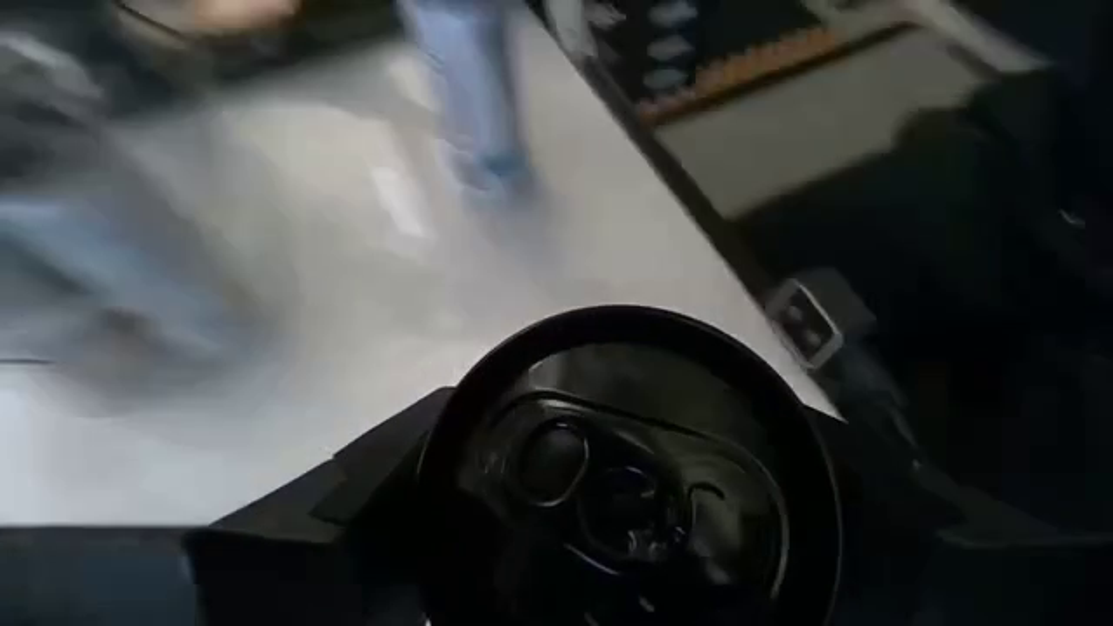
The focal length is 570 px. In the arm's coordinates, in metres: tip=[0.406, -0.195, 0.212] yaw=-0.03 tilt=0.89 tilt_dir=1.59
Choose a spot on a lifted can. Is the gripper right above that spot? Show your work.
Lifted can: at (630, 468)
Going straight down, the gripper lands at: (612, 415)
Error right in the picture ≈ 0.002 m
Error up in the picture ≈ -0.017 m
Picture right, in the arm's axes = (cos(yaw), sin(yaw)) = (cos(-0.03), sin(-0.03)) = (1.000, -0.030)
Picture up, in the arm's axes = (-sin(yaw), cos(yaw)) = (0.030, 1.000)
Move = error right × picture right + error up × picture up = 0.002 × (1.000, -0.030) + (-0.017) × (0.030, 1.000) = (0.001, -0.017) m
Target = tip + move = (0.406, -0.195) + (0.001, -0.017) = (0.407, -0.212) m
Distance to move = √(0.001² + (-0.017)²) = 0.017 m
Lined up (within 0.02 m)? 0.017 < 0.02, so yes
